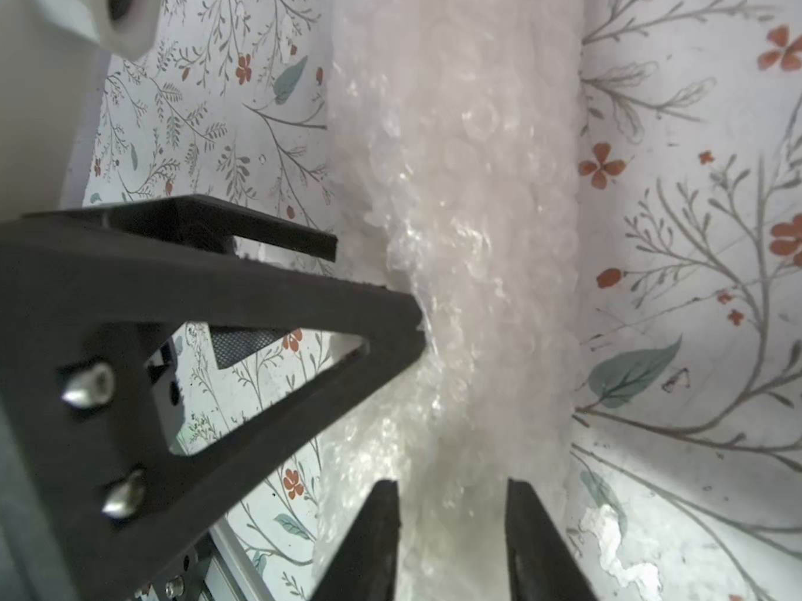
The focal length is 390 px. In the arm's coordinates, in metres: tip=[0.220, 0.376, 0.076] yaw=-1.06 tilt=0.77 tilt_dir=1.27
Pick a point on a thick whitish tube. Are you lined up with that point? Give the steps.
Thick whitish tube: at (446, 139)
Spot straight below the gripper: (479, 488)
Error right in the picture ~ -0.006 m
Error up in the picture ~ 0.088 m
Picture right, in the arm's axes = (cos(yaw), sin(yaw)) = (cos(-1.06), sin(-1.06)) = (0.489, -0.872)
Picture up, in the arm's axes = (-sin(yaw), cos(yaw)) = (0.872, 0.489)
Move = error right * picture right + error up * picture up = -0.006 * (0.489, -0.872) + 0.088 * (0.872, 0.489) = (0.074, 0.048) m
New position = tip + move = (0.220, 0.376) + (0.074, 0.048) = (0.294, 0.424) m
Distance to move = sqrt(0.074**2 + 0.048**2) = 0.088 m
Lined up (within 0.02 m)? 0.088 >= 0.02, so no
